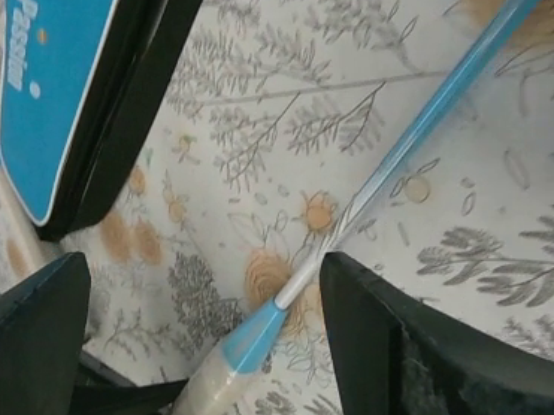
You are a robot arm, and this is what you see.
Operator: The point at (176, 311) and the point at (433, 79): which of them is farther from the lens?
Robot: The point at (176, 311), I'd say.
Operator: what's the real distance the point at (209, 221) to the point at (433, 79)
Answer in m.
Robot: Around 0.143 meters.
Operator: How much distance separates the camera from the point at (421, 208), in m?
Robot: It's roughly 0.210 meters from the lens.
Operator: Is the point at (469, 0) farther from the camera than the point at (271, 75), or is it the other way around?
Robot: The point at (271, 75) is further.
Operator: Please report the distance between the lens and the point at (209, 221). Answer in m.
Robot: Looks like 0.298 meters.
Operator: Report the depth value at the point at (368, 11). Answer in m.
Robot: I'd say 0.203 meters.
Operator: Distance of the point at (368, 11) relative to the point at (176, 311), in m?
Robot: The distance is about 0.212 meters.
